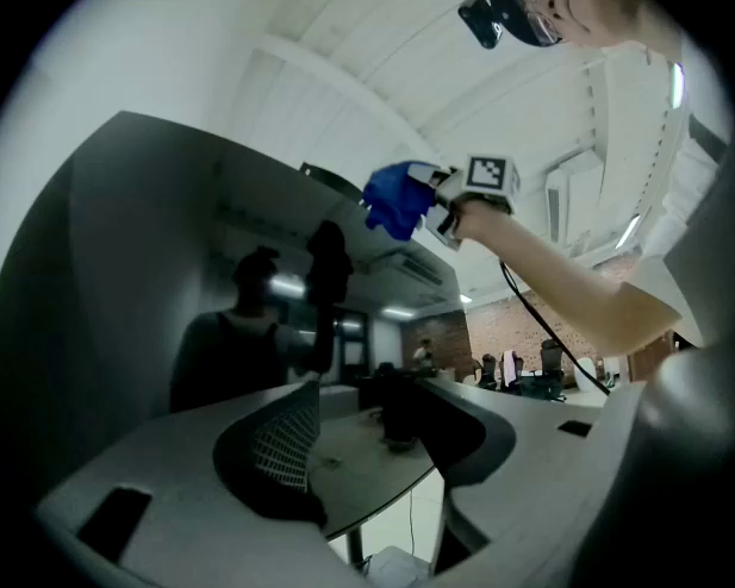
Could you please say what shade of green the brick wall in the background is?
It's reddish-brown, not green
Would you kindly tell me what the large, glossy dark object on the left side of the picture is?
A large black screen
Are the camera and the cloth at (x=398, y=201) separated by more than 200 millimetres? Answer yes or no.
yes
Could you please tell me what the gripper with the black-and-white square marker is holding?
A blue cloth
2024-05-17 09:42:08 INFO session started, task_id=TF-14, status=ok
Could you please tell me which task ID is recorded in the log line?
The task ID recorded in the log line is TF-14.
